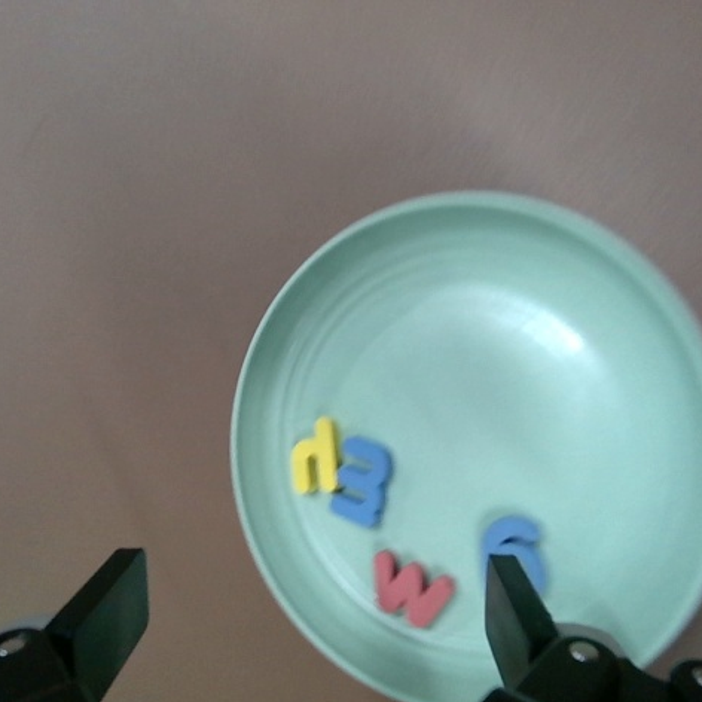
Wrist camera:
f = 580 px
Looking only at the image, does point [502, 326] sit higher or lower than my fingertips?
higher
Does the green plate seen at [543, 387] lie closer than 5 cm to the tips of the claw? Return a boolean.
false
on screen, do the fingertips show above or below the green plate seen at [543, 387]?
below
